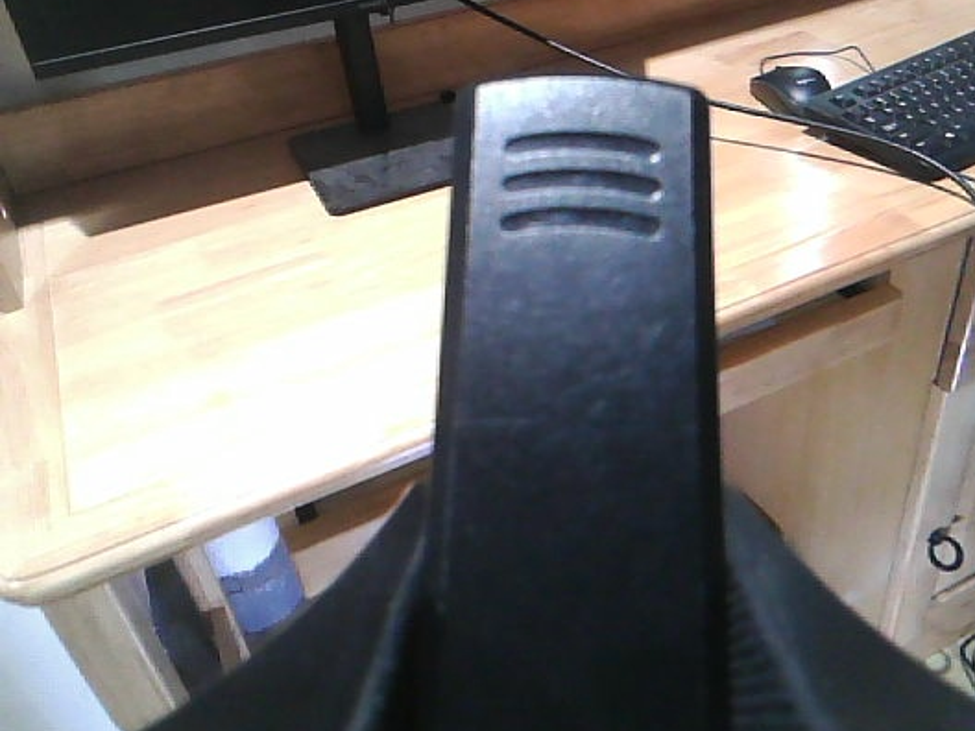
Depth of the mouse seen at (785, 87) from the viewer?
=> About 91.2 cm.
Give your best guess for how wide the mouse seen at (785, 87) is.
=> About 8.1 cm.
